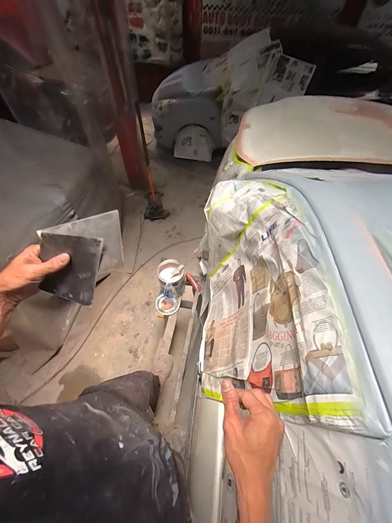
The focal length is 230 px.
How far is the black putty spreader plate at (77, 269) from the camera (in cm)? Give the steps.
Endpoints: (72, 235), (72, 301)
True span ≈ 11.8 cm
Span in pixels = 301 - 235 = 66 px
Depth = focal length × true span / span in pixels = 230 × 11.8 / 66 = 41.1 cm
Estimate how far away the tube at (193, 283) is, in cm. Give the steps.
Endpoints: (186, 272), (199, 291)
True span ≈ 16.1 cm
Span in pixels = √((199 - 186)² + (291 - 272)²) = 23 px
Depth = focal length × true span / span in pixels = 230 × 16.1 / 23 = 161.0 cm
